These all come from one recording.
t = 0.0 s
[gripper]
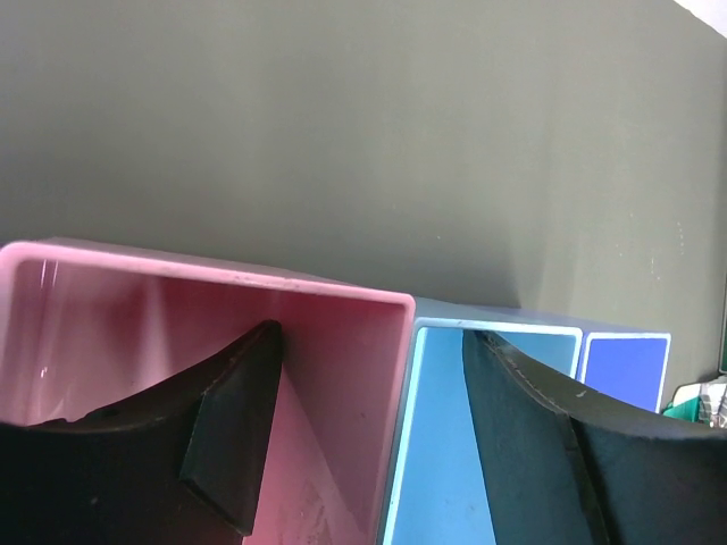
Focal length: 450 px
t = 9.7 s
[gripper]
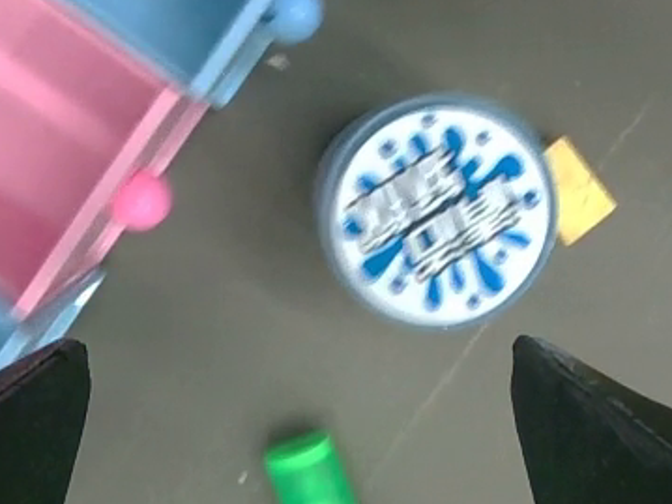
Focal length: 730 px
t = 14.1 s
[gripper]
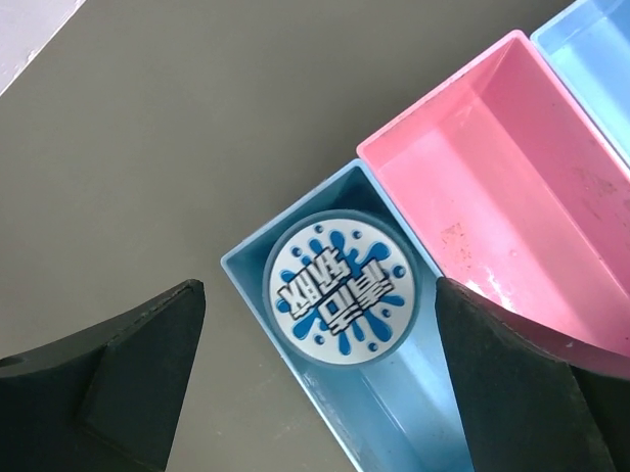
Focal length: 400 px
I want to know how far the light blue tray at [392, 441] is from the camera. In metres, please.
0.197 meters
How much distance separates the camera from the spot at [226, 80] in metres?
0.242 meters
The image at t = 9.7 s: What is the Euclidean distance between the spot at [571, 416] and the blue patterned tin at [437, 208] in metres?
0.090 meters
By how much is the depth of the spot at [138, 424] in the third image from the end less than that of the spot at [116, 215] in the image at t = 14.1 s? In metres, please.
0.193 meters
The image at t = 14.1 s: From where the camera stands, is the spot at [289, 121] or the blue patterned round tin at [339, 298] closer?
The blue patterned round tin at [339, 298]
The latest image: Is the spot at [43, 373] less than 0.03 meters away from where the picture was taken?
No
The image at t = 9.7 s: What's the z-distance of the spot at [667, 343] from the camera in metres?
0.283 meters
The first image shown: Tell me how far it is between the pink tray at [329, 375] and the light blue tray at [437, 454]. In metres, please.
0.098 meters
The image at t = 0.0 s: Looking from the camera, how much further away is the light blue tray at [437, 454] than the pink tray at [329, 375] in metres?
0.072 meters
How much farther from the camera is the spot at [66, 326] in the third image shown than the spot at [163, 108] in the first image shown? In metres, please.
0.139 meters
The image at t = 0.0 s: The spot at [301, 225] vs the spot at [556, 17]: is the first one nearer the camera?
Yes
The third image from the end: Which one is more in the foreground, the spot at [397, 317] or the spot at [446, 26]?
The spot at [397, 317]
